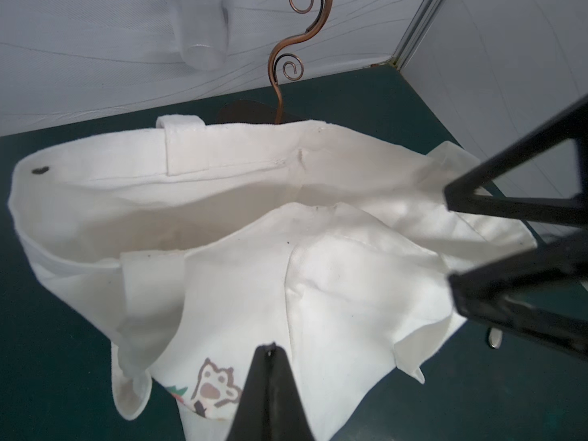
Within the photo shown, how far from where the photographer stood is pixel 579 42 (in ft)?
1.507

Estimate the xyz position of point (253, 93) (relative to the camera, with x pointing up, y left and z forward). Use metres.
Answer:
(0.243, 0.084, 0.537)

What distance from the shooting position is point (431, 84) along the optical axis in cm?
68.2

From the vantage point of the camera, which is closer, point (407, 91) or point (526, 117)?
point (526, 117)

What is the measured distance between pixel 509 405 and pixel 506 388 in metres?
0.019

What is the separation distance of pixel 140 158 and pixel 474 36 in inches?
27.78

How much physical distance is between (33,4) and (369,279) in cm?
46.9

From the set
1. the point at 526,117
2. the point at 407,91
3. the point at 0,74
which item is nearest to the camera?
the point at 0,74

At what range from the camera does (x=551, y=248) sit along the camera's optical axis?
12.2 cm

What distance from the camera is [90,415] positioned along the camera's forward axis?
27.6cm

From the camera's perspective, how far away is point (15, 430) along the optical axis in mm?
256

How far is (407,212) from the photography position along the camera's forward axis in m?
0.162

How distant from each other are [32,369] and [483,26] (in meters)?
0.887

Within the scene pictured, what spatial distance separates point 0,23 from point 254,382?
47.6 centimetres

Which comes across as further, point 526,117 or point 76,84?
point 526,117

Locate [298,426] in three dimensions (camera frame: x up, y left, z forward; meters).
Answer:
(-0.045, -0.001, 0.064)

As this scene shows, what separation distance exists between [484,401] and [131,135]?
19.70 inches

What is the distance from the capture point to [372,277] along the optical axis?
16.0 cm

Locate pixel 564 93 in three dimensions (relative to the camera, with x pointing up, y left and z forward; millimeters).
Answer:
(204, -458, 494)

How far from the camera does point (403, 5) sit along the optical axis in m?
0.593

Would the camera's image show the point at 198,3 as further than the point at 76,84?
No

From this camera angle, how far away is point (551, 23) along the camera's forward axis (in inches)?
18.82

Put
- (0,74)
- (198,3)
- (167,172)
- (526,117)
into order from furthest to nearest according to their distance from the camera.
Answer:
(526,117) > (0,74) > (198,3) > (167,172)
